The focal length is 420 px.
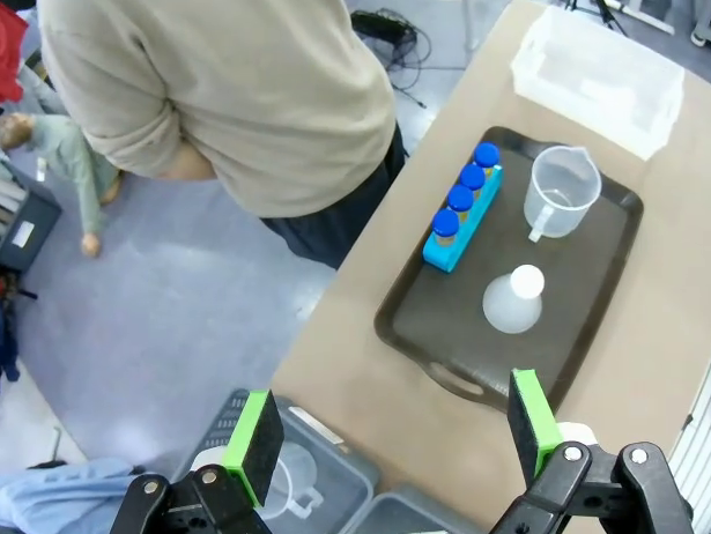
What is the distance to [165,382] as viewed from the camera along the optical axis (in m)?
1.676

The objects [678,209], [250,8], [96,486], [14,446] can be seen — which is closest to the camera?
[250,8]

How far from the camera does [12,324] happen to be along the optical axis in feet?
6.761

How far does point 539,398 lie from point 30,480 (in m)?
1.555

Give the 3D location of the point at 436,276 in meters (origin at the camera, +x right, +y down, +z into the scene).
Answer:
(0.119, 0.014, 0.610)

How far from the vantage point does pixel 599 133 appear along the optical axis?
24.16 inches

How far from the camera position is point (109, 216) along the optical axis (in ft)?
6.742

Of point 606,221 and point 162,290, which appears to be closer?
point 606,221

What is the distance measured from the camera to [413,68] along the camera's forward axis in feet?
6.013

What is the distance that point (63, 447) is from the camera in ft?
5.592

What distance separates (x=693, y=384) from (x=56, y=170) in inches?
99.89

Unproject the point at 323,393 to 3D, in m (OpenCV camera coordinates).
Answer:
(-0.048, 0.187, 0.602)

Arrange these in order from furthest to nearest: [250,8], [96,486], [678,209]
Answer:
[96,486] > [678,209] > [250,8]

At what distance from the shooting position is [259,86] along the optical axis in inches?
18.11

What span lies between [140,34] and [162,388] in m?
1.674

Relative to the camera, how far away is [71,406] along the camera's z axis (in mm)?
1767

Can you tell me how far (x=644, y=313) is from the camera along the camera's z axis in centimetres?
52.2

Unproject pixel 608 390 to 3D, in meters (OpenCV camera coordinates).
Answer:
(0.363, 0.175, 0.507)

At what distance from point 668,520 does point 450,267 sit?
537 mm

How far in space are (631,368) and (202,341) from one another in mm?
1595

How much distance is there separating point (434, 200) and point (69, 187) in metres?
2.573

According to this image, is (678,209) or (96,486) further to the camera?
(96,486)

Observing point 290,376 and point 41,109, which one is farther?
point 41,109
